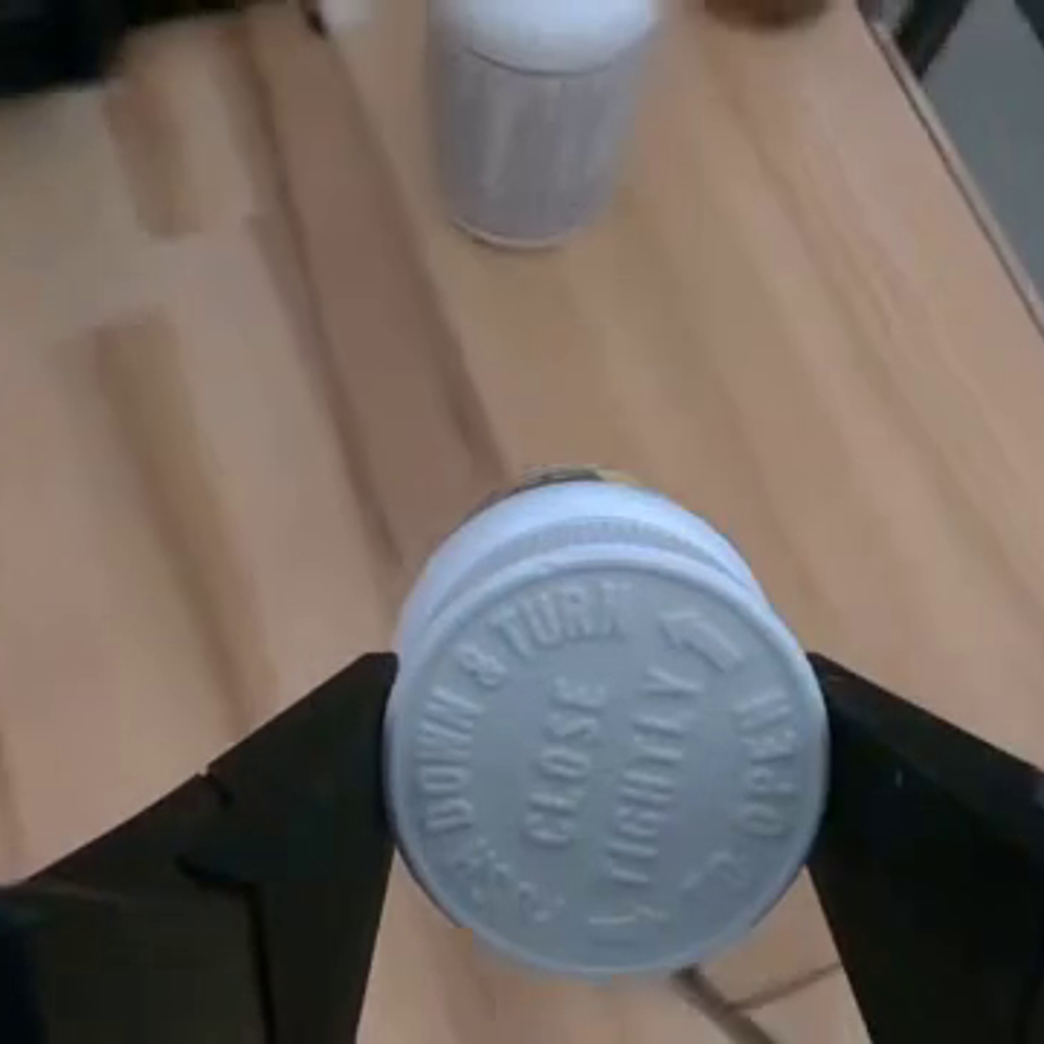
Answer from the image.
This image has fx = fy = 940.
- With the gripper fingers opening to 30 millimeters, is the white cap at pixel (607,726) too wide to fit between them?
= yes
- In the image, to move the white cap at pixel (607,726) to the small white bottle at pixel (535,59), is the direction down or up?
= up
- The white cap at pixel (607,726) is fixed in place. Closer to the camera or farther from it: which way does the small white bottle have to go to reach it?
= closer
